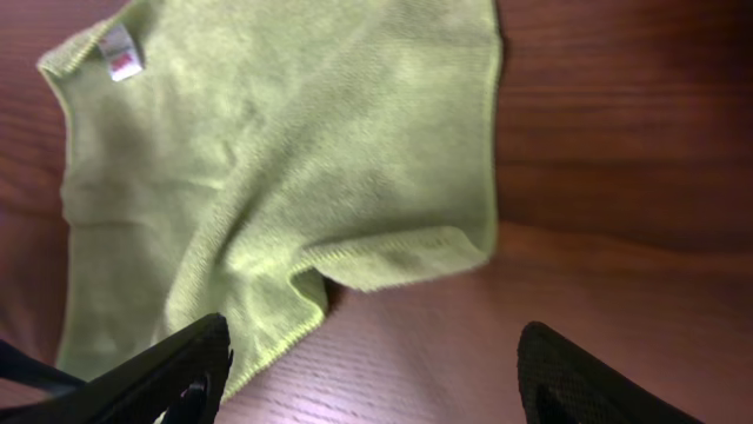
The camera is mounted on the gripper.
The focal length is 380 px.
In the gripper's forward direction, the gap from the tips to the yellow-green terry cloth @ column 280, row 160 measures 0.113 m.
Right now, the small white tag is 0.281 m from the gripper tips.
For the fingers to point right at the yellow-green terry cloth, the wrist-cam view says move up.
